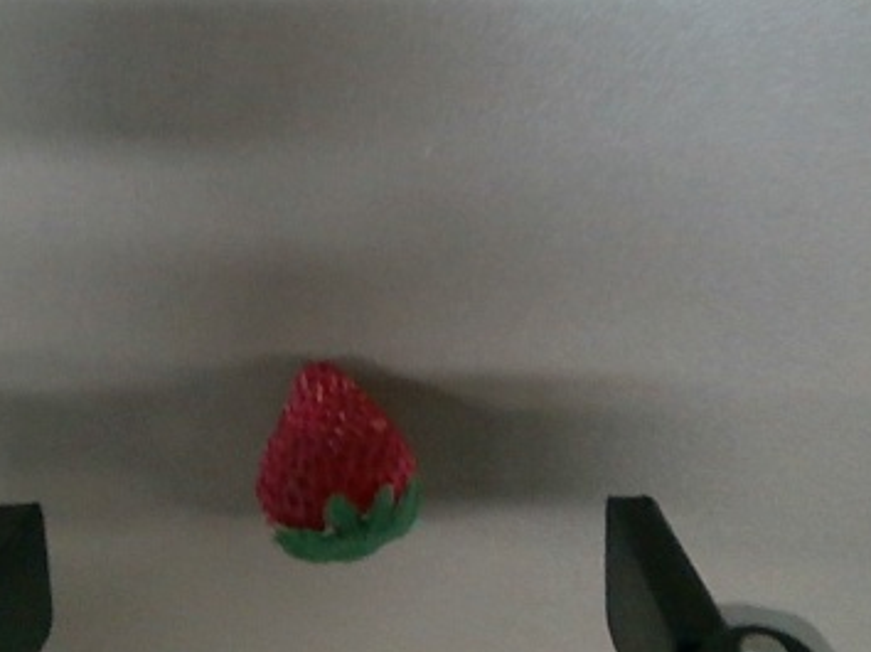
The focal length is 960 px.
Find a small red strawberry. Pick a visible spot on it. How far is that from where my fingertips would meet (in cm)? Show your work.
Where the fingertips would meet: pixel (329, 532), depth ≈ 16.4 cm
Small red strawberry: pixel (333, 488), depth ≈ 18.0 cm
Ahead = object depth − fingertip depth = 18.0 − 16.4 = 1.6 cm
Right of the fingertips ≈ 0.0 cm
Down from the fingertips ≈ -0.3 cm
Straight-line distance = √(ahead² + right² + down²) = √(1.6² + 0.0² + (-0.3)²) = 1.6 cm
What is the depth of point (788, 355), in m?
0.192
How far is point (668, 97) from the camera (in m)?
0.183
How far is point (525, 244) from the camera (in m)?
0.189
